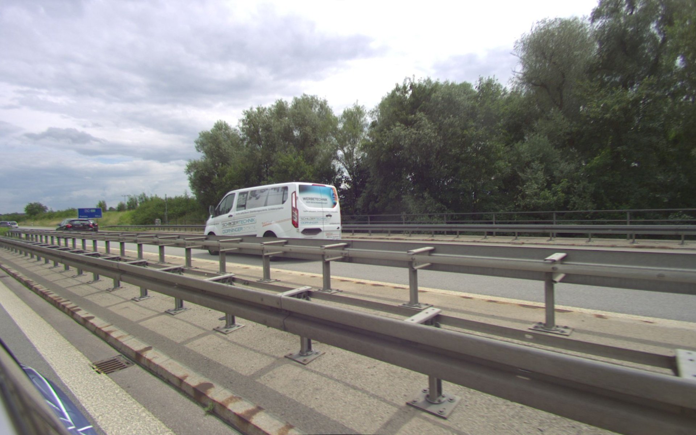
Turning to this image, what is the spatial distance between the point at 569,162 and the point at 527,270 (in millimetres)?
29908

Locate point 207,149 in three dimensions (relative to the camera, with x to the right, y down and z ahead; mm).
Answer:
(-17290, -8387, 46462)

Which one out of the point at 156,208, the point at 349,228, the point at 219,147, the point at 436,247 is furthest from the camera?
the point at 156,208

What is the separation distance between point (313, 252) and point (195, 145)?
51.5 meters

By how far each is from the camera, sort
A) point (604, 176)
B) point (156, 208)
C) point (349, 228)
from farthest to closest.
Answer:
point (156, 208), point (604, 176), point (349, 228)

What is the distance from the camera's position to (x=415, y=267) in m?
4.19

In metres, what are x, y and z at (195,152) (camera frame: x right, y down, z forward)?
(-20.76, -8.72, 51.06)

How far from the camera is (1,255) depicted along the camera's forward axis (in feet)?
54.1

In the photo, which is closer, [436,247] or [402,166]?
[436,247]

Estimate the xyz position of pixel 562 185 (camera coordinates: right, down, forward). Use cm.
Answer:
(1439, -195, 2371)

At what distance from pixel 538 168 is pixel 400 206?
24.6 metres

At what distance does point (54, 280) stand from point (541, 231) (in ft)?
52.9

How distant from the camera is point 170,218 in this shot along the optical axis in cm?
5183

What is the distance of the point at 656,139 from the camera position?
92.7 feet

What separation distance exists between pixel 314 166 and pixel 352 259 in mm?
33556

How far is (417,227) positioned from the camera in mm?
7400

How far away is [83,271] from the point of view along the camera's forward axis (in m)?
9.13

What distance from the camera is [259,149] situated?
37.6m

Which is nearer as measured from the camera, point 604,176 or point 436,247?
point 436,247

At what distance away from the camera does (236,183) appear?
122ft

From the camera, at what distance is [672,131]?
1012 inches

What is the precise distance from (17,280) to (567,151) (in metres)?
31.6

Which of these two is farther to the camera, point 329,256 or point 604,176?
point 604,176
